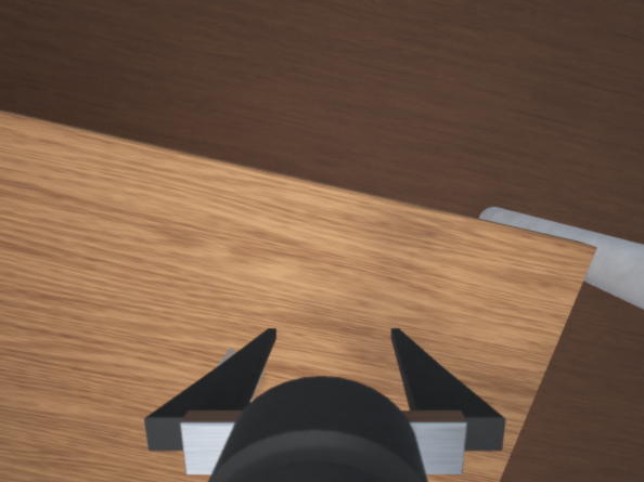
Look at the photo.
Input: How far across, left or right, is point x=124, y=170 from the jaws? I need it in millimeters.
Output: left by 195
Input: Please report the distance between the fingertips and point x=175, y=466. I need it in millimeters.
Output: 339
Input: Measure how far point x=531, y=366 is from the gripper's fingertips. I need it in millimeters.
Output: 264
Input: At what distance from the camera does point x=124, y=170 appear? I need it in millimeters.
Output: 280
